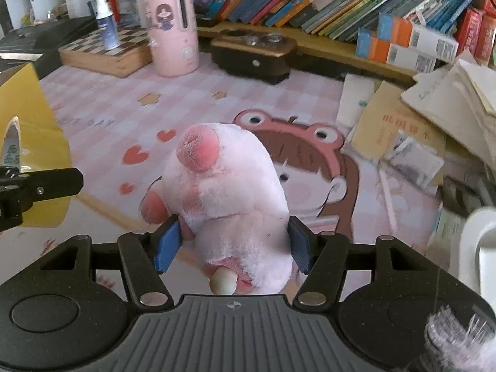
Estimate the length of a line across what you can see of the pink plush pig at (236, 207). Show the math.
Actual size: about 5.4 cm
Edge pixels: (194, 248), (275, 170)
Apparent size = sqrt((275 - 194)^2 + (248 - 170)^2) = 112 px
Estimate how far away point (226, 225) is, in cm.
11.2
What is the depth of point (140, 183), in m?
0.27
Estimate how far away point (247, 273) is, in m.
0.11
